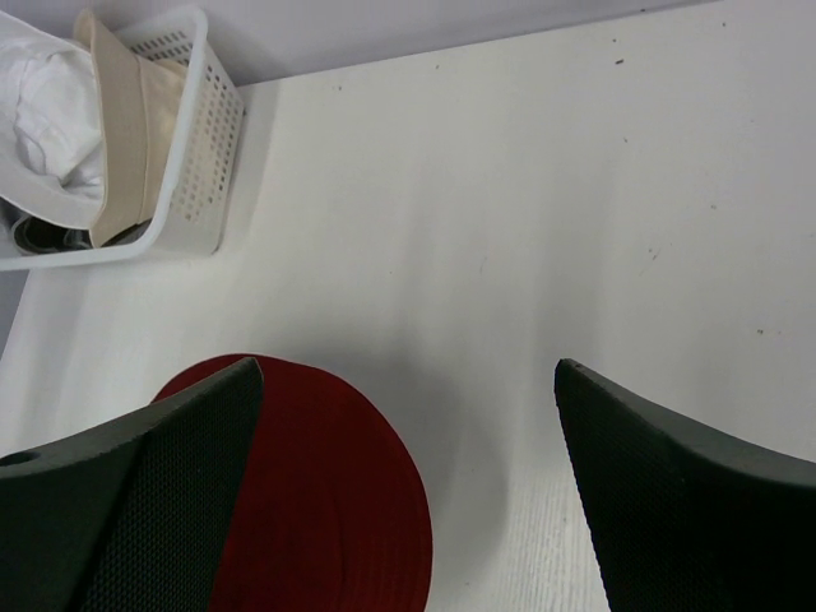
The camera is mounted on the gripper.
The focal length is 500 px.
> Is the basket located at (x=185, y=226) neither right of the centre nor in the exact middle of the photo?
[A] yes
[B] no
[A] yes
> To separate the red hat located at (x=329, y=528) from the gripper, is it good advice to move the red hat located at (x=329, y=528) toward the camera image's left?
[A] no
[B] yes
[B] yes
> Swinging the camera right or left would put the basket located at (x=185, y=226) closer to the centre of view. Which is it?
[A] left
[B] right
[A] left
